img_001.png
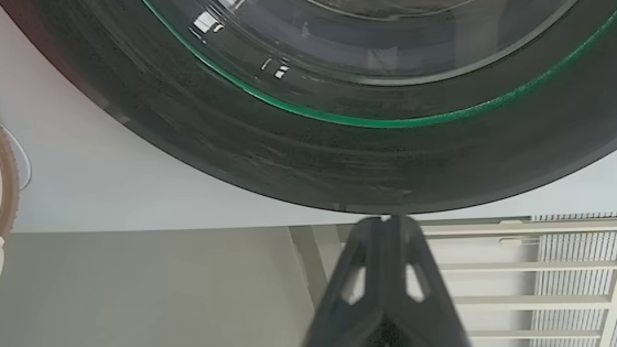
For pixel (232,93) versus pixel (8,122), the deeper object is pixel (8,122).
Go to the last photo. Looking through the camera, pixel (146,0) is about 37.3 centimeters away.
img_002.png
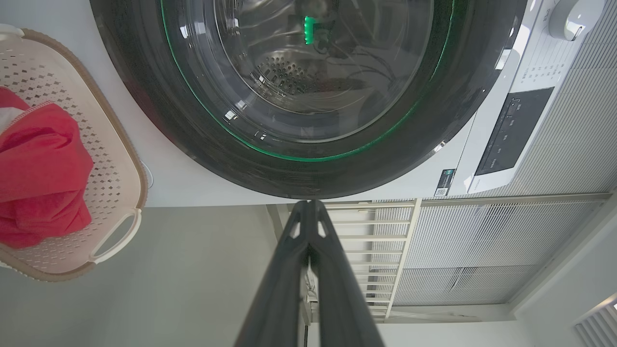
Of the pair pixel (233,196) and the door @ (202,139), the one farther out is pixel (233,196).
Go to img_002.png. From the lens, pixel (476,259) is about 202.7 centimeters away.
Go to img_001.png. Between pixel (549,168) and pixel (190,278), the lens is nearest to pixel (549,168).
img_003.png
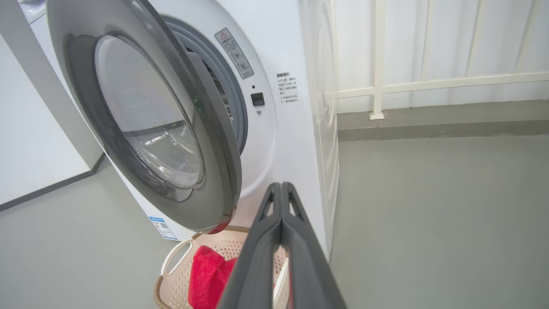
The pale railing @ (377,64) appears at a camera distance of 110.4 centimeters.
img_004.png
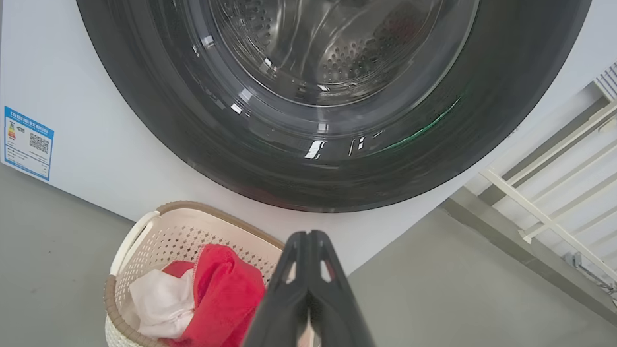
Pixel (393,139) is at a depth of 42.1 centimeters.
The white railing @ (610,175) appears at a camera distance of 143.4 centimeters.
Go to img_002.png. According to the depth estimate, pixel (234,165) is 39.0 centimeters from the camera.
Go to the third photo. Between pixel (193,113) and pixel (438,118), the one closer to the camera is pixel (193,113).
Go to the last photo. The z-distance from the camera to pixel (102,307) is 43.7 centimeters.
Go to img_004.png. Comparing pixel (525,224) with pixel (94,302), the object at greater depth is pixel (525,224).
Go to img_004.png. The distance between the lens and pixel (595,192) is 146.7 centimeters.
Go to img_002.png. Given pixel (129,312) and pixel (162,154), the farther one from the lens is pixel (129,312).
